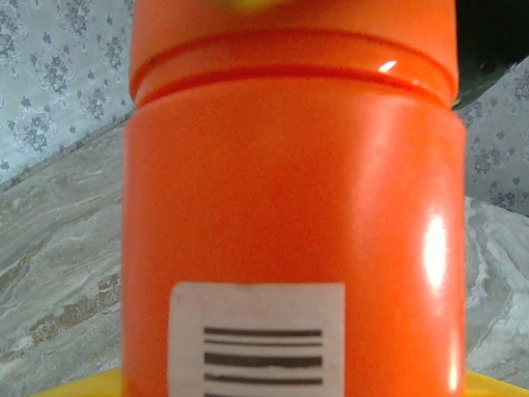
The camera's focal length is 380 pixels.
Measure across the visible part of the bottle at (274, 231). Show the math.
Real size ≈ 5.1 cm
Endpoints: (124, 231), (463, 231)
Size in the image = 463 - 124 = 339 px
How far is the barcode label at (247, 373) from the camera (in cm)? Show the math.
Real size ≈ 2.3 cm
Endpoints: (168, 373), (344, 373)
Size in the image = 344 - 168 = 176 px
Depth = focal length · real size / size in the image = 380 · 2.3 / 176 = 5.0 cm
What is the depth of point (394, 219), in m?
0.05
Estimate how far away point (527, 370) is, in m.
0.38
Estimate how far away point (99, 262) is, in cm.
41.6
